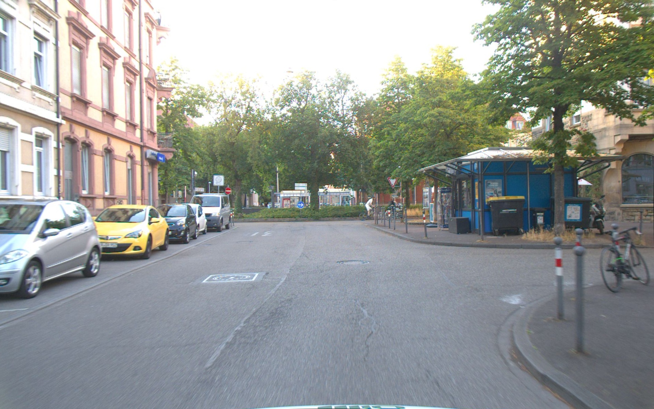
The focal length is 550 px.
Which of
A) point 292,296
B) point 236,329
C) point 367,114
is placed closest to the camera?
point 236,329

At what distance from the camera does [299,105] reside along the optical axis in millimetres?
48317

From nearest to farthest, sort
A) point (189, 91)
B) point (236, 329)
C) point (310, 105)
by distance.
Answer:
point (236, 329)
point (189, 91)
point (310, 105)

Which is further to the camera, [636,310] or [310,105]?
[310,105]

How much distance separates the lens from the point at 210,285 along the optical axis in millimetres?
10247

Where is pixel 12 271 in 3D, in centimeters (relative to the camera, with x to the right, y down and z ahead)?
(-507, 106, 872)

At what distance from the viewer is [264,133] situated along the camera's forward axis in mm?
47442

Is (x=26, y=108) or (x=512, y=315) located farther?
(x=26, y=108)

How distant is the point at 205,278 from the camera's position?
1142 cm

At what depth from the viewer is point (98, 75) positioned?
24.5 meters

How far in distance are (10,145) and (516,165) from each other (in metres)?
17.3

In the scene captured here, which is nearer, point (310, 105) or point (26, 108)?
point (26, 108)

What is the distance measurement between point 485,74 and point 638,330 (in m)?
14.0

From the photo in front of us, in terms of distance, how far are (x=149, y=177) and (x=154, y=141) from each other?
2.52m

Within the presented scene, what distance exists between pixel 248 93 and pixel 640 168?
29186mm

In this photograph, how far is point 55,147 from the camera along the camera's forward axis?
20.0 metres

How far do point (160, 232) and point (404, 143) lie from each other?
1850 cm

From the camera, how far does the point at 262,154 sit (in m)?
45.6

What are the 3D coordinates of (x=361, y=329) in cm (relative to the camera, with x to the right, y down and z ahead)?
(36, 150, 674)

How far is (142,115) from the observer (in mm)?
30995

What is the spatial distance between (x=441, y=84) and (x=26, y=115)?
20.8 m

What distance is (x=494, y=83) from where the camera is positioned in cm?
1693

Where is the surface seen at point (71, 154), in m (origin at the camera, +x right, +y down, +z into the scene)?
(-10.45, -1.76, 21.99)
